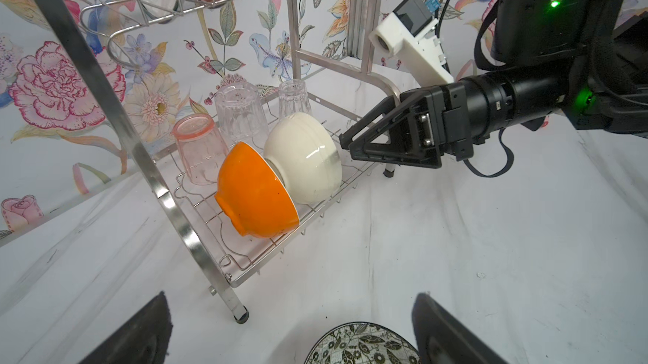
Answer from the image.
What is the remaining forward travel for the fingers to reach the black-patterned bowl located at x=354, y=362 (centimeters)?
7 cm
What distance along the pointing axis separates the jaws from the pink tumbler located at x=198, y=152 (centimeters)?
26 cm
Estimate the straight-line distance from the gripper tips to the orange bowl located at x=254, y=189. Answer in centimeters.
16 cm
